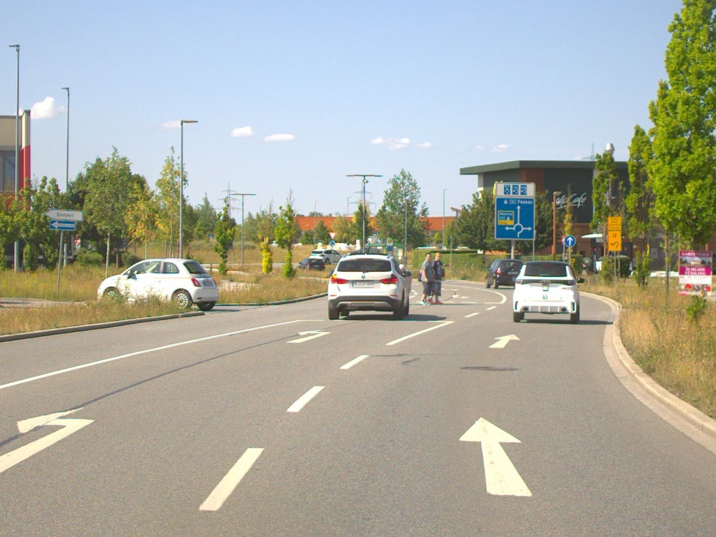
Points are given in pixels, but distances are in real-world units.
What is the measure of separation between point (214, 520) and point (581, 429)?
6.11 metres

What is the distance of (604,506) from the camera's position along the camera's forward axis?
9814 millimetres

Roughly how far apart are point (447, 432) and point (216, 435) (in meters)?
2.00

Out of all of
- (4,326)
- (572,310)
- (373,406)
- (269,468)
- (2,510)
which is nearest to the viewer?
(2,510)

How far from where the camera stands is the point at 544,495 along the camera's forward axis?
10215 mm

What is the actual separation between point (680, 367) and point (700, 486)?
338 inches

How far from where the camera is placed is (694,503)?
33.2ft

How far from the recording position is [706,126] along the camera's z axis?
30.4 meters

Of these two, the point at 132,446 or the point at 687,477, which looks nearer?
the point at 687,477

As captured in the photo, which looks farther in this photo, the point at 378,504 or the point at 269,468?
the point at 269,468

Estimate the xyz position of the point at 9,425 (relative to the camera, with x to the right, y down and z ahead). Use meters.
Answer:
(-3.00, 1.34, 13.77)

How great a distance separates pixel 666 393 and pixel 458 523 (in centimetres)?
879

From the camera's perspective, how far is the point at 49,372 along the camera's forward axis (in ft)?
67.0

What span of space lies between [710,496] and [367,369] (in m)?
10.7

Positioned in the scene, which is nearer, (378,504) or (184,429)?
(378,504)

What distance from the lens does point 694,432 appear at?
14324 mm

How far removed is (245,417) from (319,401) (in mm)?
1843

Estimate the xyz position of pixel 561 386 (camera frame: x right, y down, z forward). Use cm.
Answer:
(238, 137, 1880)

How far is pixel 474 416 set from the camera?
15.1 metres

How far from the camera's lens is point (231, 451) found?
1216cm

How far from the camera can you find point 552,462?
38.9 ft

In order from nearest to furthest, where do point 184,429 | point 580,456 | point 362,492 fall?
1. point 362,492
2. point 580,456
3. point 184,429

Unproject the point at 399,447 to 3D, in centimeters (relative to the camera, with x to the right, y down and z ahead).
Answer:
(32, 140, 1266)
